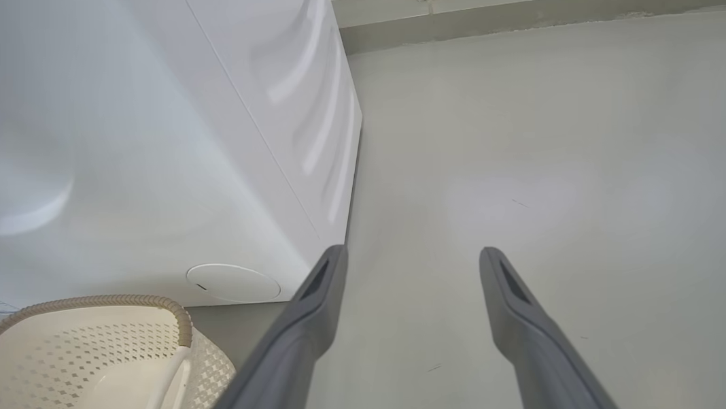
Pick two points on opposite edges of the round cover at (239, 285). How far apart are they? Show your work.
Real span: about 10.9 cm
Opposite edges: (187, 272), (278, 295)
Span in the image = sqrt((278 - 187)^2 + (295 - 272)^2) = 94 px
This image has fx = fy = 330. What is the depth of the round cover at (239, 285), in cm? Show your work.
Distance from the camera = focal length * real span / span in the image = 330 * 10.9 / 94 = 38.3 cm
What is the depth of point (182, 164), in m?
0.25
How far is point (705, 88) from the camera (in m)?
0.59
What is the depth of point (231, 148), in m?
0.24
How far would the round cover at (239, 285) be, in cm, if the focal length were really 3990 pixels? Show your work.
Distance from the camera = focal length * real span / span in the image = 3990 * 10.9 / 94 = 462.7 cm
